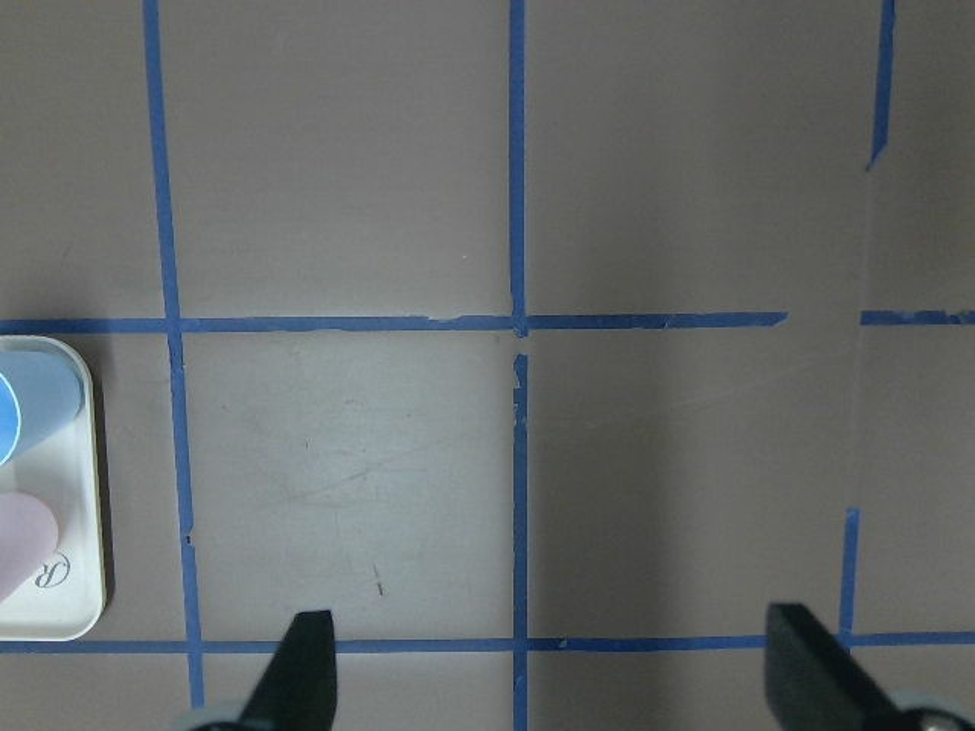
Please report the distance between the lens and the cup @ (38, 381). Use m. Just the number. 0.447
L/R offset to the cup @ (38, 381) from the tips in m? 0.302 left
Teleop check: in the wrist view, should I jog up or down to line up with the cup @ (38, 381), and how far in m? 0.017 up
